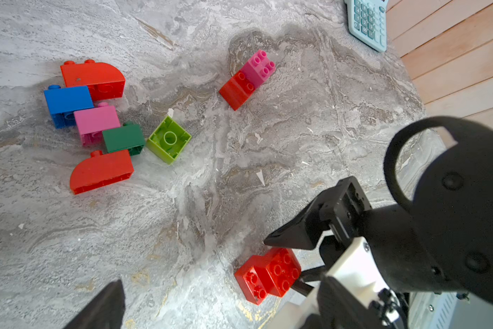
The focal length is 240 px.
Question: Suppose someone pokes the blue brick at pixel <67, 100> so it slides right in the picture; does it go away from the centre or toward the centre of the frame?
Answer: toward the centre

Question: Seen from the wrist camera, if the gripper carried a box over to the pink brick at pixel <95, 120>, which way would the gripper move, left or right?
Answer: left

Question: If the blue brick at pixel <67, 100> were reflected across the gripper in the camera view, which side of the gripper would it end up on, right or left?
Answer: right

